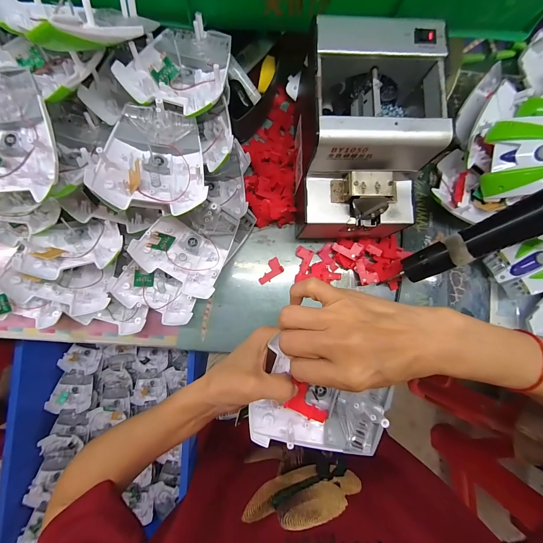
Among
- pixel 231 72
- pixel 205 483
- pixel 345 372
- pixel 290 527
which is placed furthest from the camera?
pixel 231 72

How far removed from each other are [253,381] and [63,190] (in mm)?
236

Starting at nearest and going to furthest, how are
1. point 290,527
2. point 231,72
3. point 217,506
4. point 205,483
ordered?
1. point 290,527
2. point 217,506
3. point 205,483
4. point 231,72

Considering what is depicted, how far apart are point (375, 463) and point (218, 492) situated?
0.17 m

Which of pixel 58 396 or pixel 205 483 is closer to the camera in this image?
pixel 205 483

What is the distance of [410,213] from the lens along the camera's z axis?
0.964 ft

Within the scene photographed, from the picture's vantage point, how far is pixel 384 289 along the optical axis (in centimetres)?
36.6

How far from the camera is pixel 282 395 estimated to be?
0.665 feet

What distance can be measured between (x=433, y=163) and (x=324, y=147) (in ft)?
0.76

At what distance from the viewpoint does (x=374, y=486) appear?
250 mm

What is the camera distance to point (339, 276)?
14.29 inches

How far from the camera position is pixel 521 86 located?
1.103 ft

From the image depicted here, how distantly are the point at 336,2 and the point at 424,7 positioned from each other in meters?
0.18

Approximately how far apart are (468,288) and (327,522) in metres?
0.34

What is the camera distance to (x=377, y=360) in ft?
0.54

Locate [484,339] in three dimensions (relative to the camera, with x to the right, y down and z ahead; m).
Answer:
(0.153, 0.049, 0.188)

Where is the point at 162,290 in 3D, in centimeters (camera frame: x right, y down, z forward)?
(-13.9, 2.4, 33.4)

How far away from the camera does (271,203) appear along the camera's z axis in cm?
35.0

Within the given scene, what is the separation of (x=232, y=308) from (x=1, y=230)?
0.30m

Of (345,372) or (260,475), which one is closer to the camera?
(345,372)

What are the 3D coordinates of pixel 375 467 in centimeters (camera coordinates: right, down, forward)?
(10.9, 20.4, 27.2)

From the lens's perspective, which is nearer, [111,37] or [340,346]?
[340,346]

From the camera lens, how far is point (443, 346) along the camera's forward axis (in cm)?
18.0
